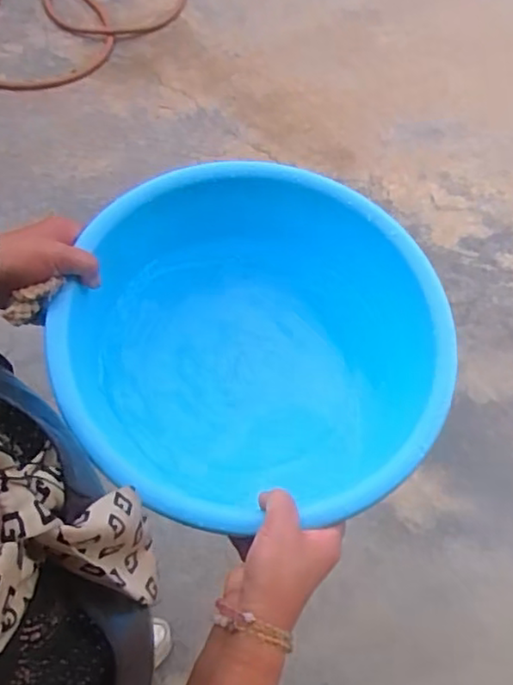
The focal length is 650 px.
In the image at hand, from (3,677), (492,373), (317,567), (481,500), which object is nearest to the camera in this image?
(3,677)

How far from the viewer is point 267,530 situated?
1.537ft

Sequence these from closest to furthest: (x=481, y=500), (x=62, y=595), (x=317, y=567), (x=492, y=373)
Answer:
1. (x=62, y=595)
2. (x=317, y=567)
3. (x=481, y=500)
4. (x=492, y=373)

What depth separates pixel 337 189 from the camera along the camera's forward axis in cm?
63.5

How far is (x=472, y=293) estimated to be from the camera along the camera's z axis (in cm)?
188.4

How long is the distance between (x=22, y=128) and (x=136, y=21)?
1.897 ft

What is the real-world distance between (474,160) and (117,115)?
1.205 m

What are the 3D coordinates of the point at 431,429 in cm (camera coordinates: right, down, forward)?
(14.4, 7.2, 53.2)

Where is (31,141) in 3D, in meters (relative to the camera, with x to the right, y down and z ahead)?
(-0.718, -0.641, 2.057)

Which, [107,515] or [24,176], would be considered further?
[24,176]

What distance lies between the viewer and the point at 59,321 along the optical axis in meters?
0.554

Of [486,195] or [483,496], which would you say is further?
[486,195]

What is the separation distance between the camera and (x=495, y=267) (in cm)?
197.0

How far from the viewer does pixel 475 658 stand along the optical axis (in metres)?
1.347

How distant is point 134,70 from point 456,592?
6.140 feet

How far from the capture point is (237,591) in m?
0.460

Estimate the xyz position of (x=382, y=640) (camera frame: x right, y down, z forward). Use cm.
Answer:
(26.8, 63.4, 136.6)

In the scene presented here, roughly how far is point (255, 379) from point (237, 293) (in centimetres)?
9.4

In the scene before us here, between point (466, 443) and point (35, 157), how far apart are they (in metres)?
1.563

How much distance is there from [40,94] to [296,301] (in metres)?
1.754

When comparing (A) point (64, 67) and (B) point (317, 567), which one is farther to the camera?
(A) point (64, 67)

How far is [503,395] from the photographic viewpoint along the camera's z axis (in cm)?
175.1

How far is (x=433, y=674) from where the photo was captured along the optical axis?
1.321 m
